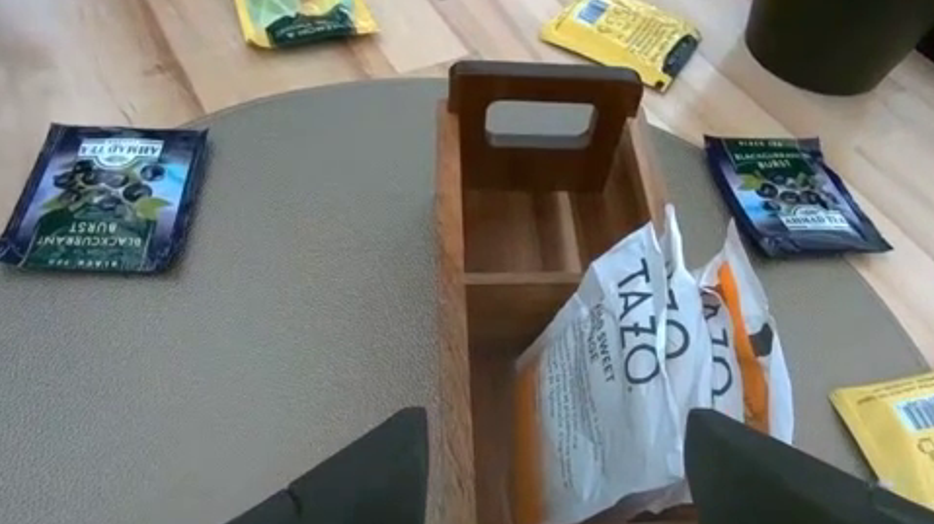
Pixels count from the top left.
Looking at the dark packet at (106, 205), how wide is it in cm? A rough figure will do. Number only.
6
